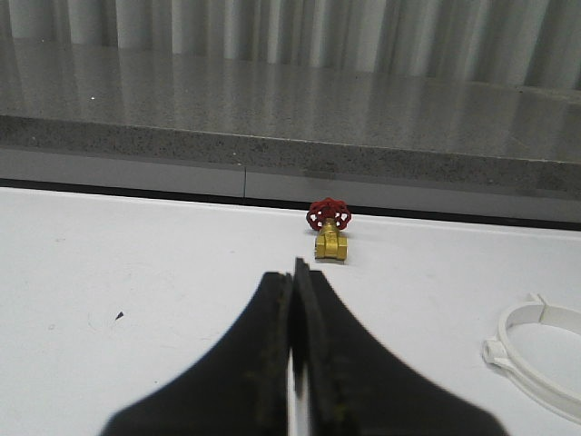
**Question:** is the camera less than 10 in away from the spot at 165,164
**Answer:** Nope.

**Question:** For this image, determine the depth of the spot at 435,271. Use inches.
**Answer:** About 18.9 in.

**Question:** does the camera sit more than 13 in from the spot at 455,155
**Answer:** Yep.

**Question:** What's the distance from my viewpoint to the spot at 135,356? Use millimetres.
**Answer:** About 340 mm.

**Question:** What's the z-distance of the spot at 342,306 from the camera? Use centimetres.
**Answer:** About 9.9 cm.

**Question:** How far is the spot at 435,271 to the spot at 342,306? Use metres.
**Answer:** About 0.412 m.

